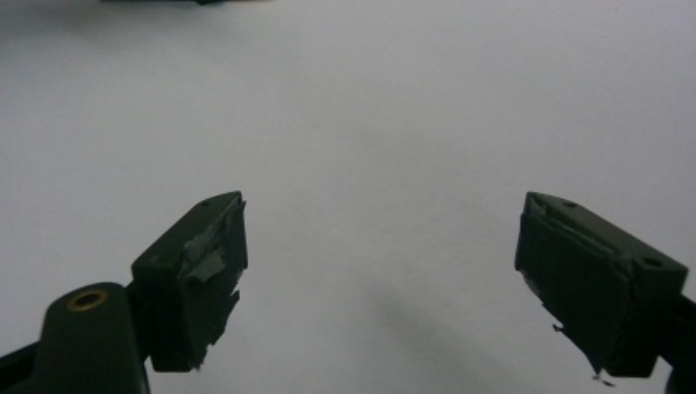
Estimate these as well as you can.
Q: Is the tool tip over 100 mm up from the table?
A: No.
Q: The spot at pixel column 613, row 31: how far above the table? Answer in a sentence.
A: The spot at pixel column 613, row 31 is 0 mm above the table.
